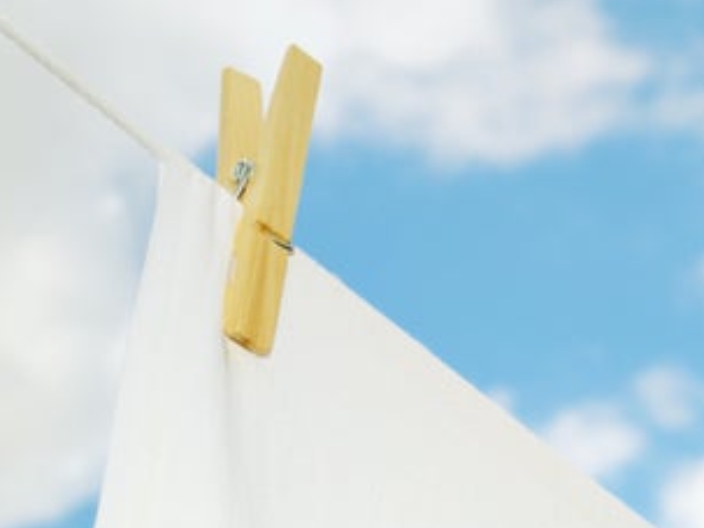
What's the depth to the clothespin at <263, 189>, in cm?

roughly 61.1 cm

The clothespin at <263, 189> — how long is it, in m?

roughly 0.070 m

